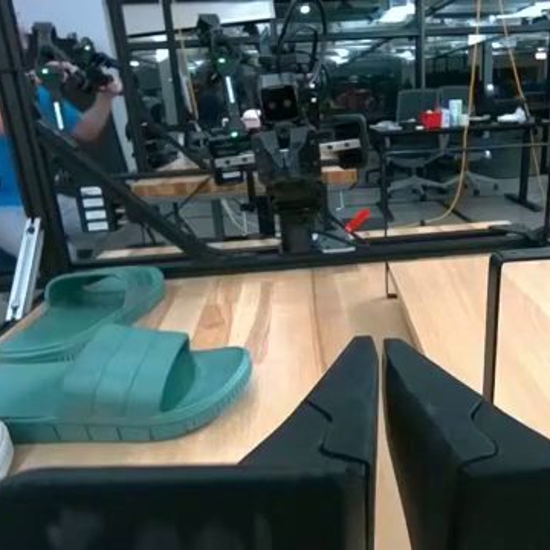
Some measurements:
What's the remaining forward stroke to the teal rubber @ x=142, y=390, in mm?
225mm
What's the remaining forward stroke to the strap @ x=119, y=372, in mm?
237mm
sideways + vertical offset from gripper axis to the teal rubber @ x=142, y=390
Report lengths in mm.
left: 163mm and down: 162mm
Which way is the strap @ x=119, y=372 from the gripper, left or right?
left
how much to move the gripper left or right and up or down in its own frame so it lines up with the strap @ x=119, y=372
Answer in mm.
left: 184mm and down: 153mm
